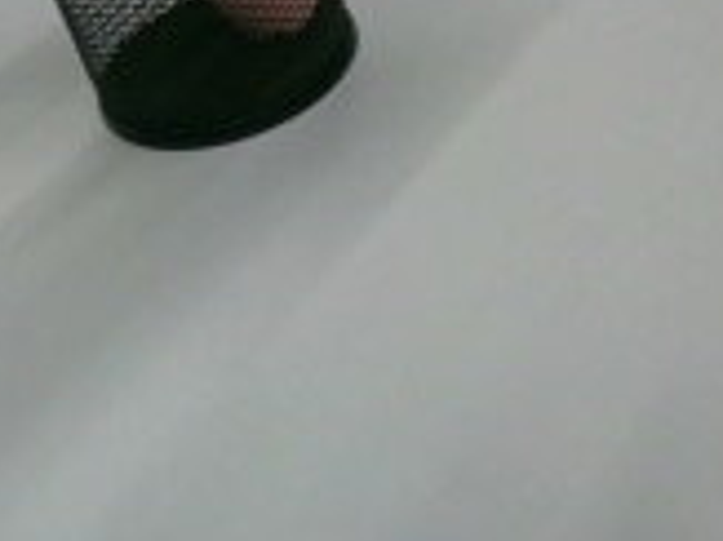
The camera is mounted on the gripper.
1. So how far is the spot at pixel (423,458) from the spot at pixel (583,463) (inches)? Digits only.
1.1
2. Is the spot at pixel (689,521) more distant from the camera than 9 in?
no
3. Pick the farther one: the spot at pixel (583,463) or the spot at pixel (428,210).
spot at pixel (428,210)
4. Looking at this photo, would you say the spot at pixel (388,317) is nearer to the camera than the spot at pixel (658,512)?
no
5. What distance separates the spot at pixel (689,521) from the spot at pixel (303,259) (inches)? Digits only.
4.1
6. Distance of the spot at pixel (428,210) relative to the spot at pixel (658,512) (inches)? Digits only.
3.7
